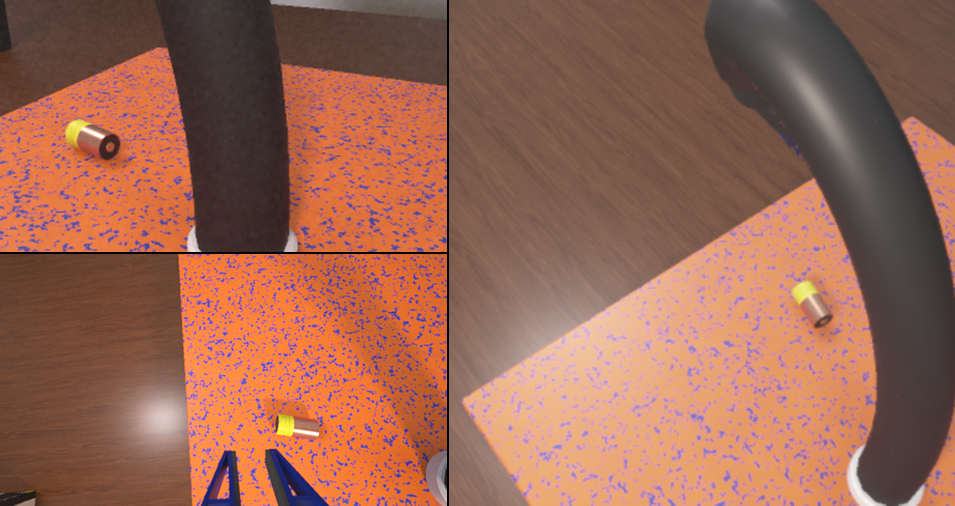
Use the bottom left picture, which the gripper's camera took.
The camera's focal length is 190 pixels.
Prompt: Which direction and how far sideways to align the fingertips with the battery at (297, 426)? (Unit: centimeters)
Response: 10.2 cm to the right

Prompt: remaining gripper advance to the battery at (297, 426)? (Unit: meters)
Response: 0.190 m

